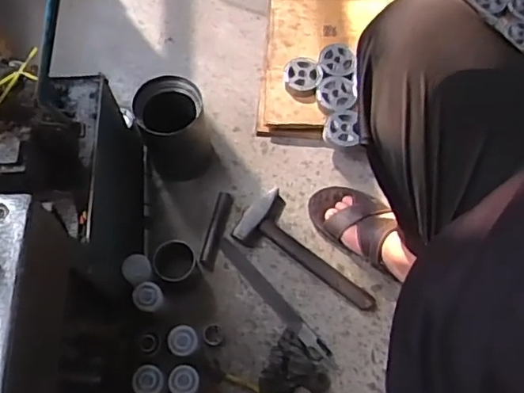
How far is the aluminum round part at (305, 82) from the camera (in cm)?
106.2
